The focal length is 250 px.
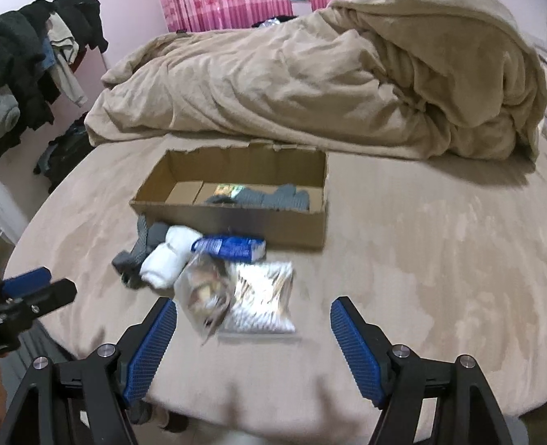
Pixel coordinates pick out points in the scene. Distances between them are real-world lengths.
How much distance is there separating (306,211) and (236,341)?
5.96 inches

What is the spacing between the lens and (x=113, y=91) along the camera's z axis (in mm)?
556

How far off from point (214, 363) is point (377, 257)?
22.1cm

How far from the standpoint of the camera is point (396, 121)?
400 mm

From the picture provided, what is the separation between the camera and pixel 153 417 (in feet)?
1.42

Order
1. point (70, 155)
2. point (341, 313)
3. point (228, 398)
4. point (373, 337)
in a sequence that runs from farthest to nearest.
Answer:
point (70, 155) → point (228, 398) → point (341, 313) → point (373, 337)

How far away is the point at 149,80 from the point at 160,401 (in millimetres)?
654

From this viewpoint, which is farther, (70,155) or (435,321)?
(70,155)

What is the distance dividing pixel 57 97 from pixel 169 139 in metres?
1.29

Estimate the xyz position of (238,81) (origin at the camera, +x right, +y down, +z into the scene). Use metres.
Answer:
(-0.065, -0.279, 0.440)

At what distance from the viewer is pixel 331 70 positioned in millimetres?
364

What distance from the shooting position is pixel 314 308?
25.2 centimetres

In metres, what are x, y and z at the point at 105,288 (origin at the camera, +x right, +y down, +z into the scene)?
(-0.232, 0.091, 0.284)

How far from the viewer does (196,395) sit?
0.677 ft

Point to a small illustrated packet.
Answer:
(228, 189)

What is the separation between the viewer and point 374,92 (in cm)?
36.9

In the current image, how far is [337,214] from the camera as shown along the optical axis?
0.34 metres
